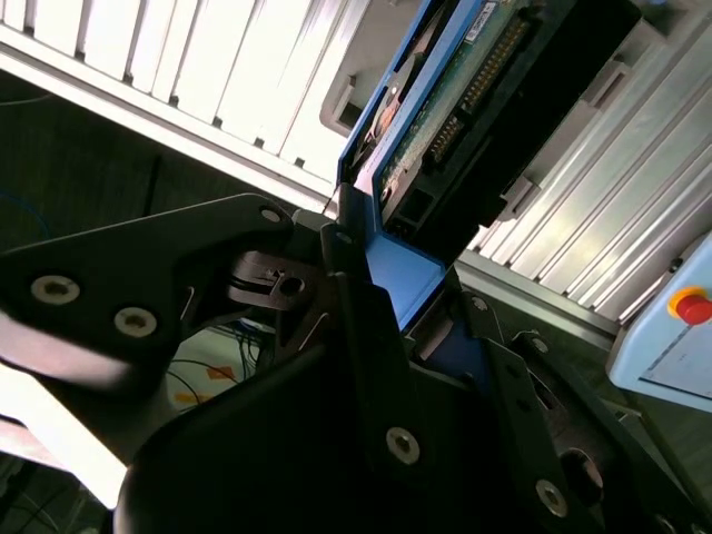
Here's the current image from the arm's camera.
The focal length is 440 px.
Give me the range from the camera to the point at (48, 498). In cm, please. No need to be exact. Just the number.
190

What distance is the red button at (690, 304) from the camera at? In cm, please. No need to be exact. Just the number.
42

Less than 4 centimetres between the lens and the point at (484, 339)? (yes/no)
no

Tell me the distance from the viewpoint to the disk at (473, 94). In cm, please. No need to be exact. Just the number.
11

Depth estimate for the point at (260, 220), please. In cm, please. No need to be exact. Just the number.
10

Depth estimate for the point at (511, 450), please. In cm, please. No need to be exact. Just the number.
8

